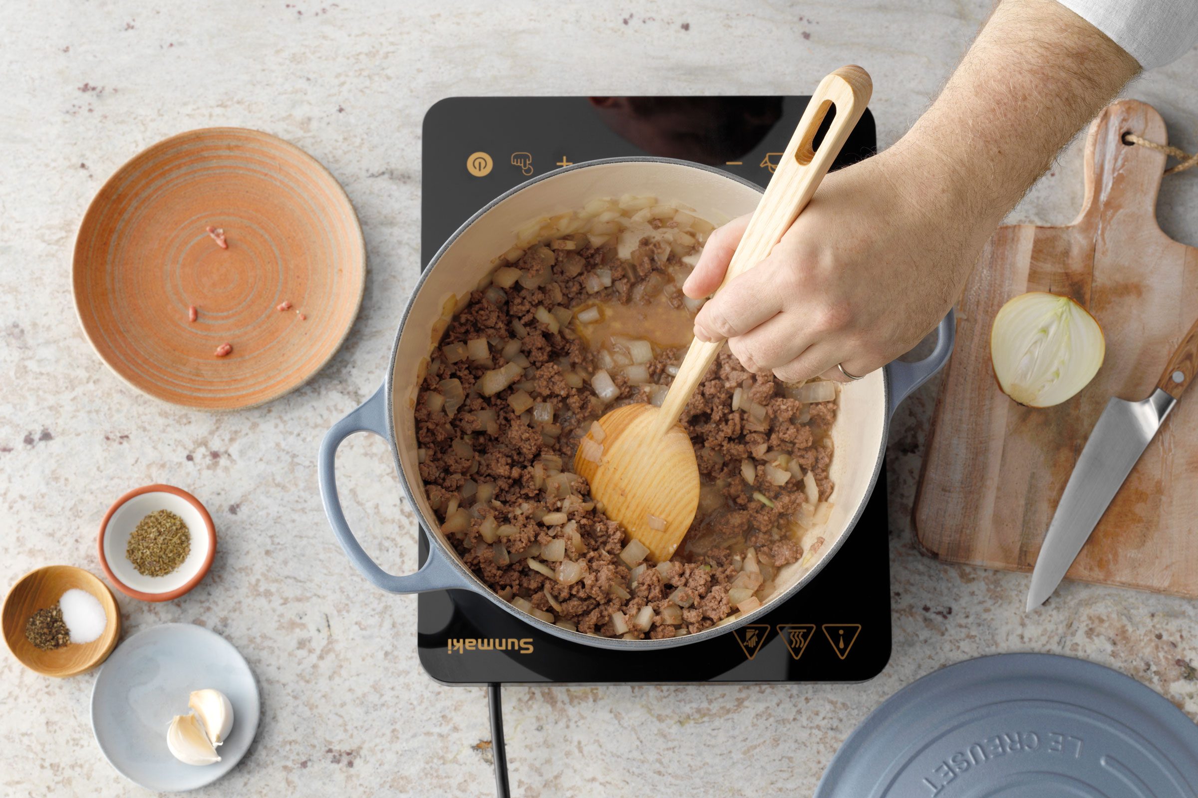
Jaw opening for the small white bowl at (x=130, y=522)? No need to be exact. 7 centimeters
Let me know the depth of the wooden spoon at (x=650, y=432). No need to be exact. 57 centimeters
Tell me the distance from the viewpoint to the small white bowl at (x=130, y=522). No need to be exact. 60 centimeters
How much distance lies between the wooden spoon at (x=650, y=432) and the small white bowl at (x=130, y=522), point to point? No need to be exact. 31 centimeters
